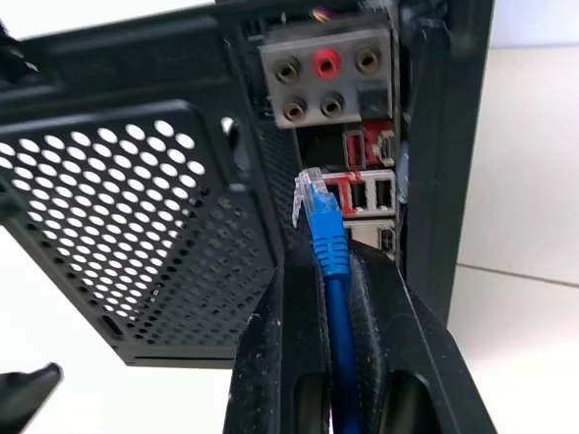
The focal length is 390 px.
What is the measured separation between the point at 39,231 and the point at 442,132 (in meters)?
0.16

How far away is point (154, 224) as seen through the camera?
0.516 feet

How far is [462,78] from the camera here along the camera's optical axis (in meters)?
0.11

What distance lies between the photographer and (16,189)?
0.15 meters

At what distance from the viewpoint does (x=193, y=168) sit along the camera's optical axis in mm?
136

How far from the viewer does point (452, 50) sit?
10.2 centimetres

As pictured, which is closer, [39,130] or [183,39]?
[183,39]

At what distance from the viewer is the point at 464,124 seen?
116mm

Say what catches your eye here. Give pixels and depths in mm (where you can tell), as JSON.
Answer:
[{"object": "port", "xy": [364, 145], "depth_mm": 128}, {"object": "blue ethernet cable", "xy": [330, 278]}]

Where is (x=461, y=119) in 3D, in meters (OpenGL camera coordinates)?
(0.051, 0.029, -0.115)

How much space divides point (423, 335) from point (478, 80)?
78 mm

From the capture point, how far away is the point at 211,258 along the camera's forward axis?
0.17m

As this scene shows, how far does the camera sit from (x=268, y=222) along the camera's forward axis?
5.89 inches

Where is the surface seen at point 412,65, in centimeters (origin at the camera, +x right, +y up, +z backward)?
(3.4, 4.2, -10.7)

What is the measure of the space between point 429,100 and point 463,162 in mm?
25

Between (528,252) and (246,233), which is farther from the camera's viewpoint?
(528,252)

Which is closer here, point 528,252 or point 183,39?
point 183,39

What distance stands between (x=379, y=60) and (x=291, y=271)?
0.229ft
